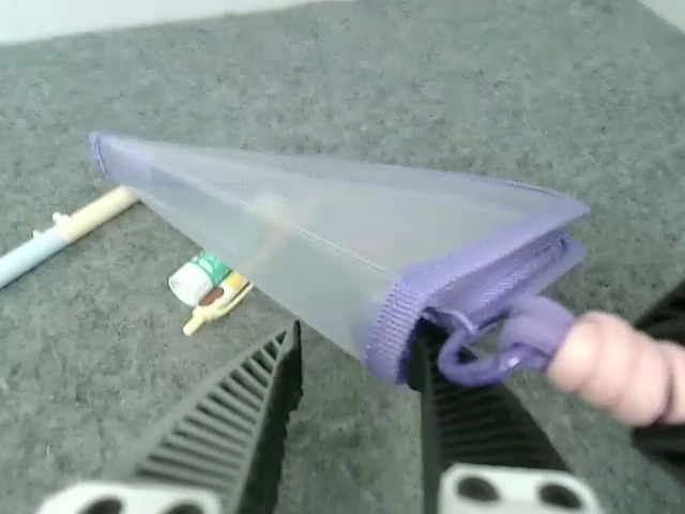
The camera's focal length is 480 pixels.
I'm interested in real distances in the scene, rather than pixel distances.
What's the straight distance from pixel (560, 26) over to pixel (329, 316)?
49.9 centimeters
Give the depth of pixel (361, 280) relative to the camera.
12.9 centimeters
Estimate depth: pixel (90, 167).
30.0 centimeters
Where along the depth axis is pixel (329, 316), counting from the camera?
13.9 centimeters
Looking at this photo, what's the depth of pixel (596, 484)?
22.9 centimeters
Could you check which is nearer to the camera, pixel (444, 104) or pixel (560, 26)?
pixel (444, 104)
